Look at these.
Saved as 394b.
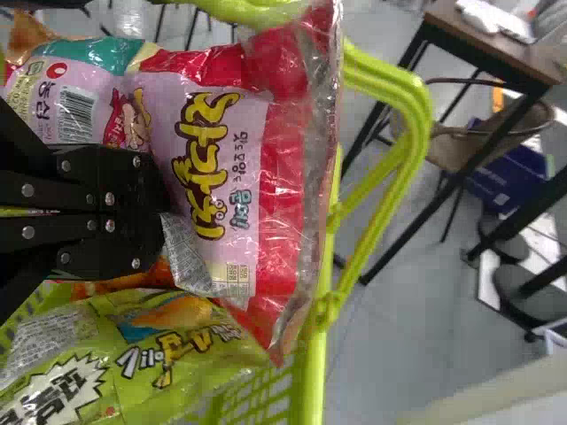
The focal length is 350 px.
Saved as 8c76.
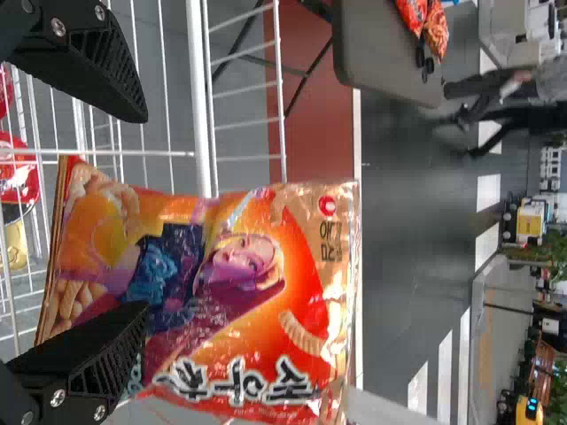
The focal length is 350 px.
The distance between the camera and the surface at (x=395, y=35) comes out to 1.02 metres.
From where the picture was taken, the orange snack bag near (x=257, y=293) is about 0.20 metres away.
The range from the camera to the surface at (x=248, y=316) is 0.20 metres.
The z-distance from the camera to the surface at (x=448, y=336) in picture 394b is 1.44 metres.
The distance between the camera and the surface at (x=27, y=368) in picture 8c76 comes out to 0.10 metres.
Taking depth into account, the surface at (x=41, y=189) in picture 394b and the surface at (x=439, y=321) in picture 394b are 1.63 metres apart.
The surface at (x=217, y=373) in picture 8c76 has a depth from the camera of 0.19 metres.
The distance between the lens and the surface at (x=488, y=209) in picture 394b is 2.17 metres.
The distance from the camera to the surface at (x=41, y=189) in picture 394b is 0.10 metres.
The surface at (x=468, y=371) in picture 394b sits 1.36 metres from the camera.
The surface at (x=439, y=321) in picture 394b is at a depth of 1.48 metres.
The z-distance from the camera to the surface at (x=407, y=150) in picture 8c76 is 3.00 metres.
